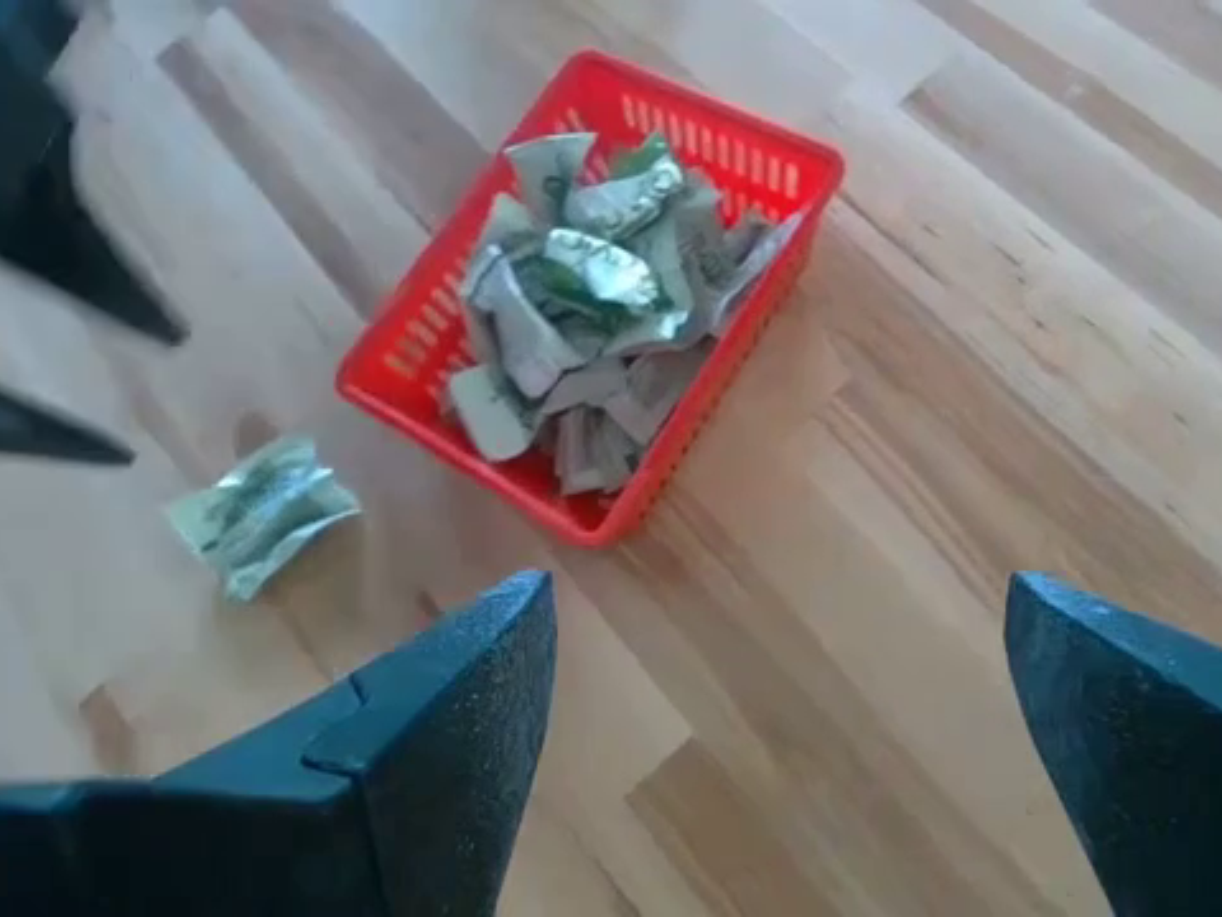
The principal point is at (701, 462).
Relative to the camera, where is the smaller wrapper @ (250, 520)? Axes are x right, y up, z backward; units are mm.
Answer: -182, -23, -321
